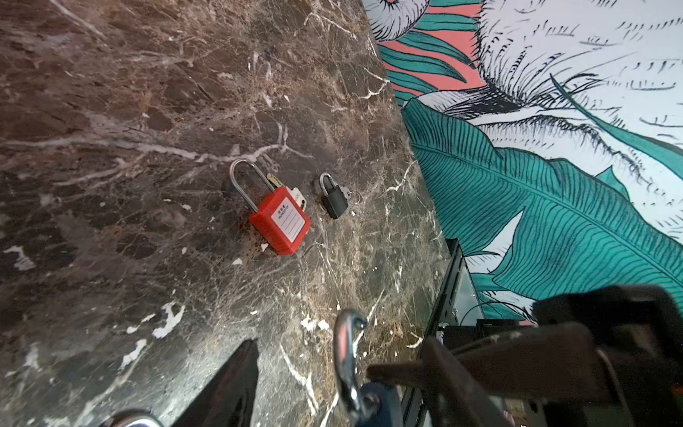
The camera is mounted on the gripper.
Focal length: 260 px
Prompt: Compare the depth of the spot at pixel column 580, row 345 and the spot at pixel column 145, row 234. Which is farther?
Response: The spot at pixel column 145, row 234

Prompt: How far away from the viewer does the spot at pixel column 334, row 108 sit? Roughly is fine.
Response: 37 cm

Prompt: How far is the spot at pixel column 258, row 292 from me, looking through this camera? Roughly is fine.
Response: 22 cm

